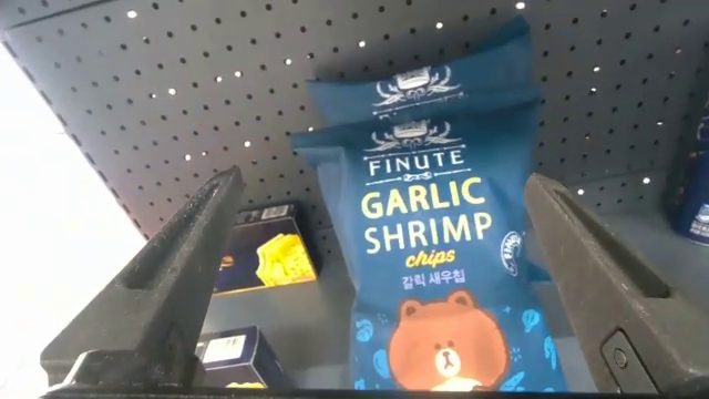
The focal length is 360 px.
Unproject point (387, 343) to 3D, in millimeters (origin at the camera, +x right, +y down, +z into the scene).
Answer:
(26, 101, 266)

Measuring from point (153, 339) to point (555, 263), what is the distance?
9.5cm

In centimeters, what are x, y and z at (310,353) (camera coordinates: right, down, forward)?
(-4.5, 16.0, 39.2)

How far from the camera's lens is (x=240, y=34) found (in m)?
0.341

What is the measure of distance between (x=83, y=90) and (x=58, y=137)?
0.287ft

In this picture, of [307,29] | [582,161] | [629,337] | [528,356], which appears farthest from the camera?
[582,161]

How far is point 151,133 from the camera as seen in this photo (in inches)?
15.86

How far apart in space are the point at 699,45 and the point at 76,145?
0.667 m

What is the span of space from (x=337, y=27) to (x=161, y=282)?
32.0 centimetres

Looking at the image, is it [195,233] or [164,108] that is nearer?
[195,233]

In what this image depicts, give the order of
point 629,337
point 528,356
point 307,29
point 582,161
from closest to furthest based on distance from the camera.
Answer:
point 629,337
point 528,356
point 307,29
point 582,161

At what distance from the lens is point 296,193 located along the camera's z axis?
1.470 feet

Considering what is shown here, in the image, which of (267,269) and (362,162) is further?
(267,269)

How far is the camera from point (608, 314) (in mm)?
74

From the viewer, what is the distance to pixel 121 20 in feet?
1.108

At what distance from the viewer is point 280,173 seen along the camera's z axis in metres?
0.431

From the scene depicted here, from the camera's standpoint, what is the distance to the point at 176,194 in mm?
451

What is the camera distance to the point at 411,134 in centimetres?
28.8

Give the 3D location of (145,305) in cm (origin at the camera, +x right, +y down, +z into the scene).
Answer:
(-3.8, 1.9, 6.7)

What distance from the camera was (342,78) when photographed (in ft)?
1.200

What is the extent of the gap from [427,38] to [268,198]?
0.256 metres

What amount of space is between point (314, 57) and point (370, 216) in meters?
0.180
